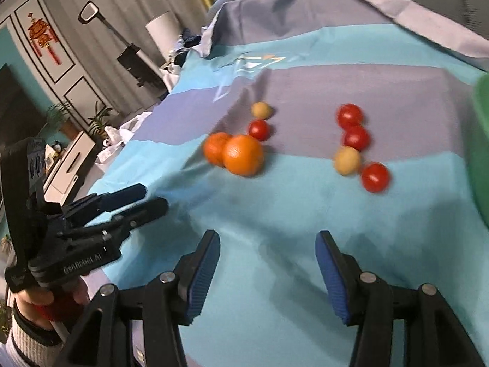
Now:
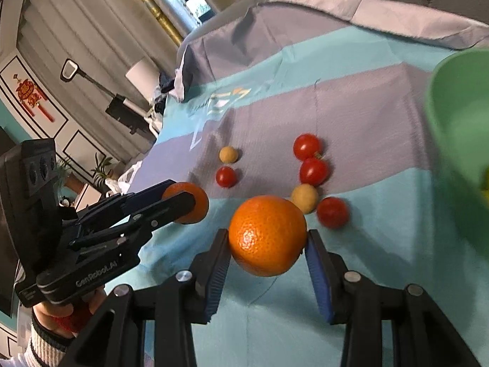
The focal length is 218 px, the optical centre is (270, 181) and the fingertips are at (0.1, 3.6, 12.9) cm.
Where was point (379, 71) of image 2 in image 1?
[418, 68]
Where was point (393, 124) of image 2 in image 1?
[432, 114]
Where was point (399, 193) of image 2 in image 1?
[438, 170]
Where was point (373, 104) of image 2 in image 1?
[414, 93]
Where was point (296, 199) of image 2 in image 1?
[342, 159]
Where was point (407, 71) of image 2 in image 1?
[445, 75]
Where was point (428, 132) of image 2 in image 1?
[465, 126]
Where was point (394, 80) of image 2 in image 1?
[433, 79]
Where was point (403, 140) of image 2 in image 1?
[441, 129]
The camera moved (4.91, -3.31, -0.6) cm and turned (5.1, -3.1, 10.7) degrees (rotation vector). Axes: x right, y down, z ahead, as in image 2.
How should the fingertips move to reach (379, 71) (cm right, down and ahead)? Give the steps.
Same point in image 1: (418, 68)
Lens distortion: too large to triangulate
Estimated depth ~ 22.3 cm
Right of the camera ~ 13.8 cm
Down from the camera ~ -13.8 cm
From the fingertips = (right, down, depth) - fingertips = (13.8, -13.8, 22.3) - (0.1, 3.6, 12.9) = (13.7, -17.4, 9.4) cm
Between the fingers? no
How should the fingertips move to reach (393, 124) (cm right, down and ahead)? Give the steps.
Same point in image 1: (432, 114)
Lens distortion: too large to triangulate
Estimated depth ~ 17.7 cm
Right of the camera ~ 11.7 cm
Down from the camera ~ -5.3 cm
From the fingertips = (right, down, depth) - fingertips = (11.7, -5.3, 17.7) - (0.1, 3.6, 12.9) = (11.6, -8.9, 4.8) cm
Between the fingers? no
